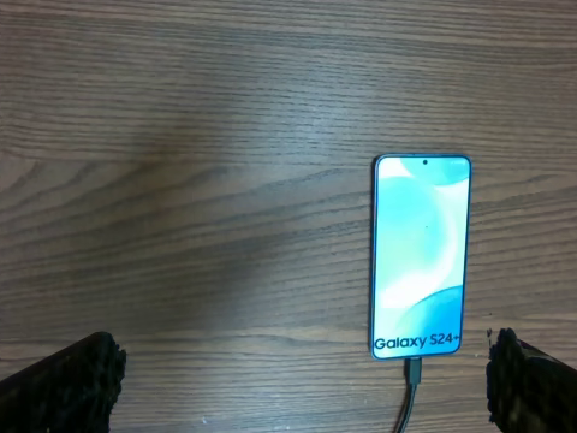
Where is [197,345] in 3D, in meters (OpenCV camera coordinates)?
(-0.066, 0.094, 0.289)

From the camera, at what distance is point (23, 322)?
27.2 cm

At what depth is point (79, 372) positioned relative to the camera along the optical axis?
82mm

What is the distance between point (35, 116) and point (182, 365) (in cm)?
19.4

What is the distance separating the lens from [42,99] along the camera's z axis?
0.254 m

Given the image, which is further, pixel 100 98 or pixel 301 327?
pixel 301 327

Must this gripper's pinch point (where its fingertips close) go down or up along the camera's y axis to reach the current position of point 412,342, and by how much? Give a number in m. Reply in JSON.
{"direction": "down", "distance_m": 0.064}

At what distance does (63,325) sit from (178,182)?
0.416 ft

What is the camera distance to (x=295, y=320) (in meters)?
0.295

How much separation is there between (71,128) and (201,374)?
0.193 m

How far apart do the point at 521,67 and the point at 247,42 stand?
0.678 ft

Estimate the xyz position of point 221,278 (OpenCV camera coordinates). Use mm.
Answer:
(-47, 44, 283)

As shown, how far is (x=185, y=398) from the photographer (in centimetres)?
29.4

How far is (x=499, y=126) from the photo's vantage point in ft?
0.957

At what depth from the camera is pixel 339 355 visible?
0.304 metres

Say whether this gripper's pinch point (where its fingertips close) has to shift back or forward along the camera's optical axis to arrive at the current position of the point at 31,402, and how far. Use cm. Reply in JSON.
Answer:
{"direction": "back", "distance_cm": 2.5}

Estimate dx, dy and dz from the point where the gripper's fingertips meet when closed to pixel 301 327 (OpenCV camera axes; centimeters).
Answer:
(0.6, 5.0, 20.1)

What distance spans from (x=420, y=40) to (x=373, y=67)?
41 millimetres

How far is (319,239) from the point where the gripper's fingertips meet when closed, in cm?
19.4

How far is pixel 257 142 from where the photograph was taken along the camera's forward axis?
10.74 inches

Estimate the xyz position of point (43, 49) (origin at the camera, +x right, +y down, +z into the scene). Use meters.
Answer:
(-0.152, -0.104, 0.250)

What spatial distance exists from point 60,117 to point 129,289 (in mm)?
121

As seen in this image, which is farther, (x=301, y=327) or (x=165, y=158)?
(x=301, y=327)

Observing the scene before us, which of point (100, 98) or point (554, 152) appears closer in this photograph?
point (100, 98)

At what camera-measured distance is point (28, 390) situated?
0.069 m
